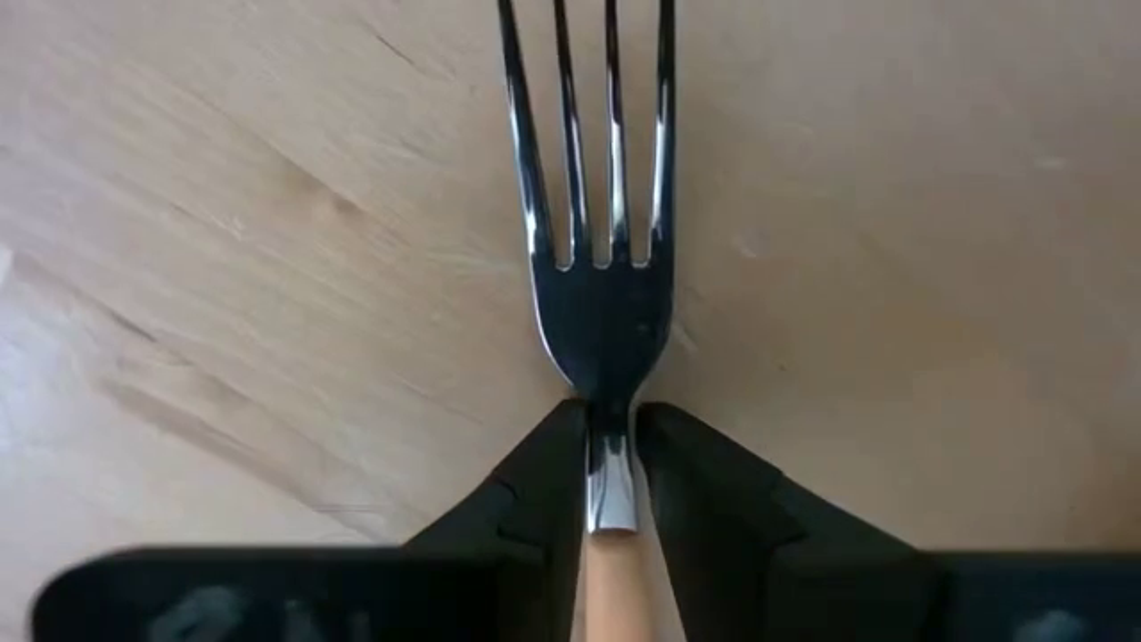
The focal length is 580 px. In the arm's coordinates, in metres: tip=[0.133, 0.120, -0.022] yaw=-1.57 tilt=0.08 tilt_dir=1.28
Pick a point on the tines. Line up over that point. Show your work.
Tines: at (617, 136)
Where the gripper would land: (627, 421)
Error right in the image ~ -0.004 m
Error up in the image ~ 0.051 m
Image right, in the arm's axes = (cos(yaw), sin(yaw)) = (cos(-1.57), sin(-1.57)) = (0.001, -1.000)
Image up, in the arm's axes = (-sin(yaw), cos(yaw)) = (1.000, 0.001)
Move = error right * image right + error up * image up = -0.004 * (0.001, -1.000) + 0.051 * (1.000, 0.001) = (0.051, 0.004) m
Goal = tip + move = (0.133, 0.120) + (0.051, 0.004) = (0.184, 0.124) m
Distance to move = sqrt(0.051**2 + 0.004**2) = 0.051 m
Lined up before the move (within 0.02 m)? 0.051 >= 0.02, so no
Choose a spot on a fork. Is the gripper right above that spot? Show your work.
Fork: at (598, 268)
Where the gripper would land: (627, 421)
Error right in the image ~ -0.006 m
Error up in the image ~ 0.029 m
Image right, in the arm's axes = (cos(yaw), sin(yaw)) = (cos(-1.57), sin(-1.57)) = (0.001, -1.000)
Image up, in the arm's axes = (-sin(yaw), cos(yaw)) = (1.000, 0.001)
Move = error right * image right + error up * image up = -0.006 * (0.001, -1.000) + 0.029 * (1.000, 0.001) = (0.029, 0.006) m
Goal = tip + move = (0.133, 0.120) + (0.029, 0.006) = (0.162, 0.126) m
Distance to move = sqrt(0.029**2 + 0.006**2) = 0.030 m
Lined up (within 0.02 m)? 0.030 >= 0.02, so no
